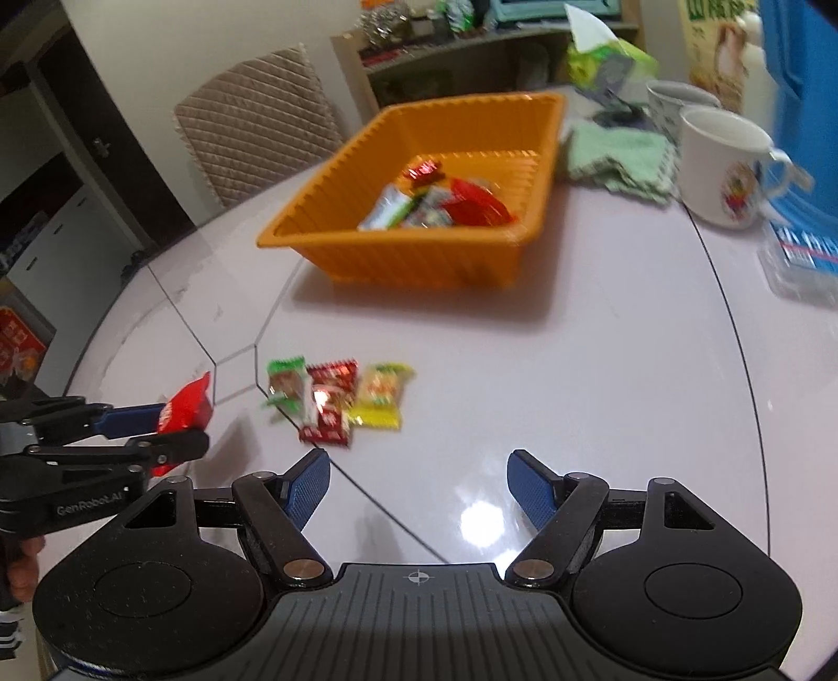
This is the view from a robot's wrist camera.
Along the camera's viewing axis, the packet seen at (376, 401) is 23cm out.
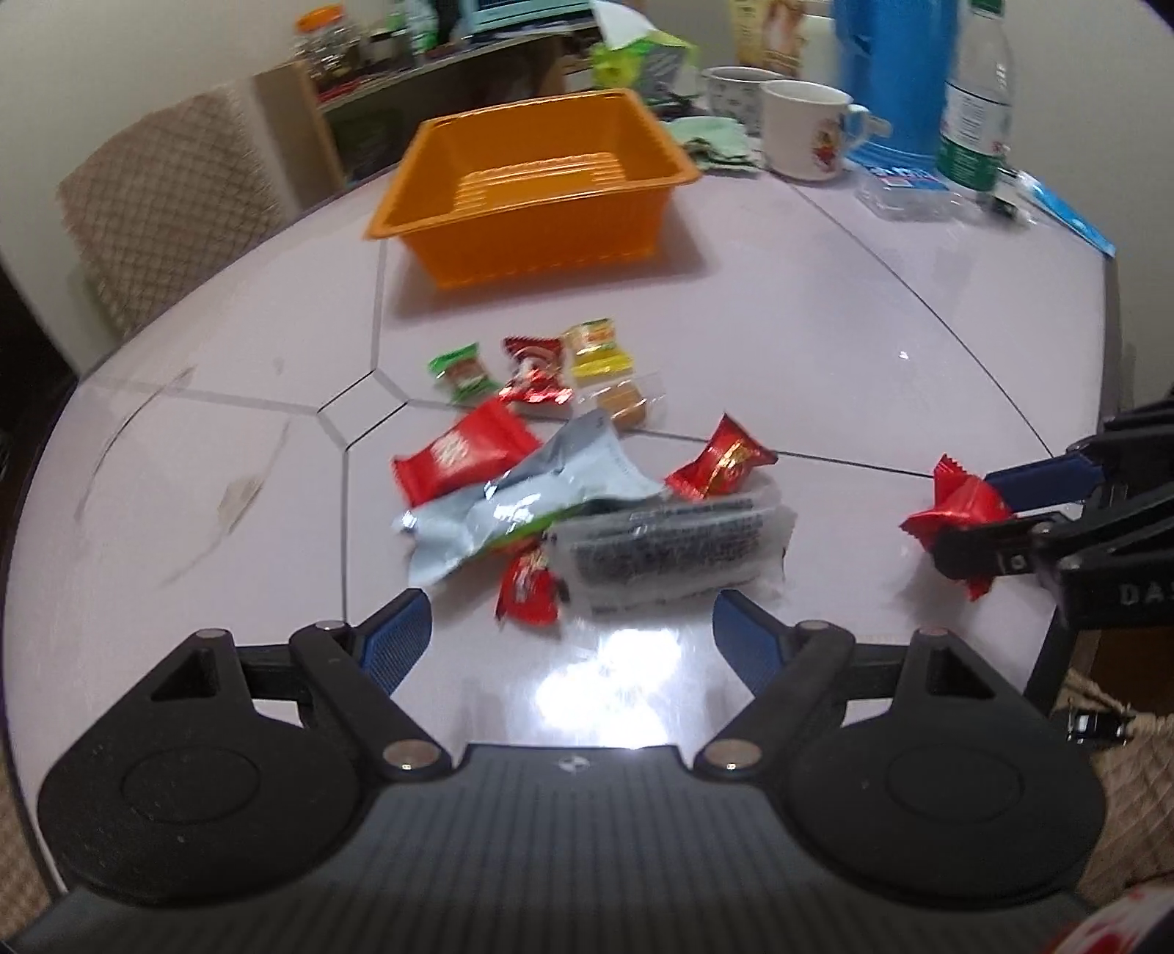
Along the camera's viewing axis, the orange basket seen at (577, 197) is 30cm out.
